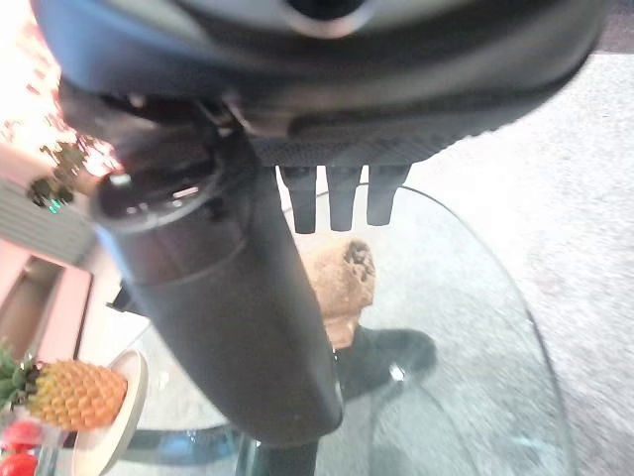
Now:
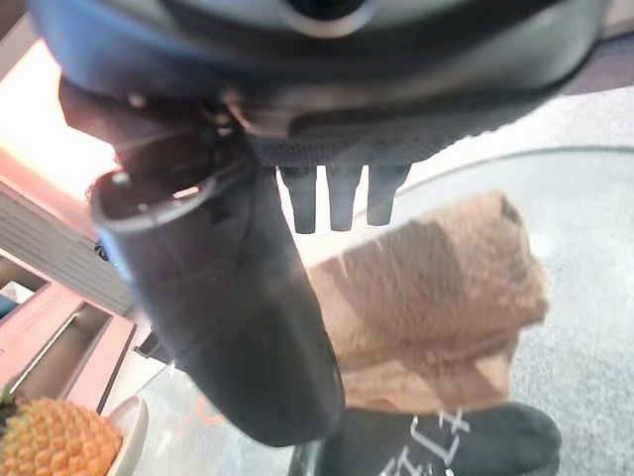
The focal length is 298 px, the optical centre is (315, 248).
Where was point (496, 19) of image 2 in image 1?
on the gripper
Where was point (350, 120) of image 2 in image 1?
on the gripper
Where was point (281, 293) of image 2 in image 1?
on the gripper
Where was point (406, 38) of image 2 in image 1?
on the gripper
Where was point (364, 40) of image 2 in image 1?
on the gripper
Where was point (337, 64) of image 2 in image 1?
on the gripper
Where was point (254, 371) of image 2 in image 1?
on the gripper
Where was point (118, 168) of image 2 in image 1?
on the gripper
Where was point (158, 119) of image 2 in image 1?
on the gripper
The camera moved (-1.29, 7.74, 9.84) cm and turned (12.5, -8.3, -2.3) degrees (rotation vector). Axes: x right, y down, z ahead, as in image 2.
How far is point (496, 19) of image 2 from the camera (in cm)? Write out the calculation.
In image 1: it moves with the camera, so can't triangulate
Depth ≈ 4.4 cm
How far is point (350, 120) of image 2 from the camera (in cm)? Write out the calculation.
In image 1: it moves with the camera, so can't triangulate
Depth ≈ 5.5 cm
